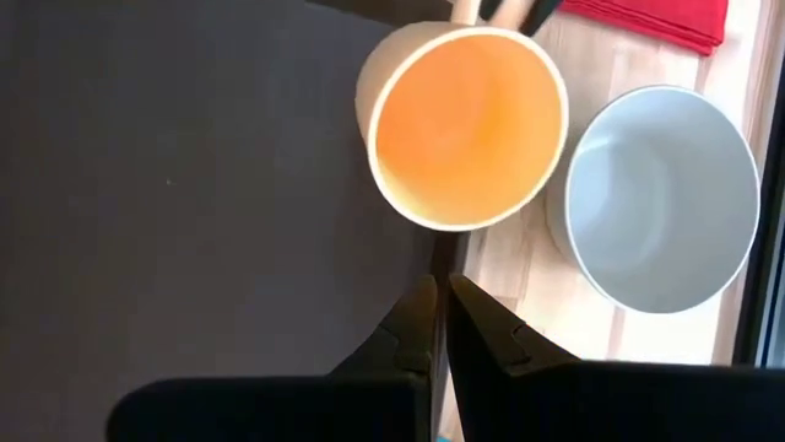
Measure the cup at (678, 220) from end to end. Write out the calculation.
Real size: about 15.9 cm
Opposite edges: (587, 129), (734, 276)
Size in pixels = sqrt((734 - 587)^2 + (276 - 129)^2) = 208 px
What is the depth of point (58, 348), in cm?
26.3
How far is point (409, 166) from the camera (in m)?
0.205
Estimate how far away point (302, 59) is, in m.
0.292
